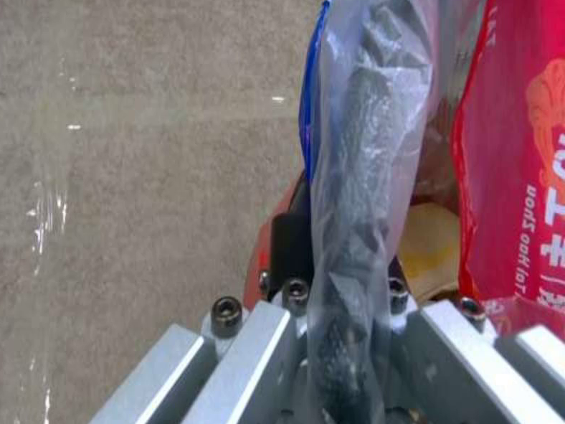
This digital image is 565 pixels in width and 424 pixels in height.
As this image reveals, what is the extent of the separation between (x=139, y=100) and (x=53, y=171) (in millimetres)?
128

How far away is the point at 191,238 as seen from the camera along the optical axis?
1.411 ft

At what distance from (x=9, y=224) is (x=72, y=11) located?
27.3 centimetres

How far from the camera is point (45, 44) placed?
19.60 inches

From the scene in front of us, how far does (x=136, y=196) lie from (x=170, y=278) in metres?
0.092

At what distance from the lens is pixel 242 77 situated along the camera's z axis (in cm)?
53.9

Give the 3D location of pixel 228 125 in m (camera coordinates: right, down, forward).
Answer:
(-0.077, -0.093, 0.500)

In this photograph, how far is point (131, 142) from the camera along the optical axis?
464mm

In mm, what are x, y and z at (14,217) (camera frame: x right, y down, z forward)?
(-306, 4, 403)

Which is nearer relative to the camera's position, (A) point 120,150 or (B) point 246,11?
(A) point 120,150

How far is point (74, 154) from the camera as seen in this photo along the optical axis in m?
0.443

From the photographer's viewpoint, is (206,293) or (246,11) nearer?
(206,293)

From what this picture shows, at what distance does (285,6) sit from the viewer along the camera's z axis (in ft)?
2.033

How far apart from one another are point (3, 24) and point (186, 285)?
0.397 m

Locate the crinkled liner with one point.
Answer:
(368, 165)

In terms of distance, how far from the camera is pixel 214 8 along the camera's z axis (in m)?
0.586

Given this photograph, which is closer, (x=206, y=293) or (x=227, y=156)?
(x=206, y=293)

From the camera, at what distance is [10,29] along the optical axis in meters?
0.497
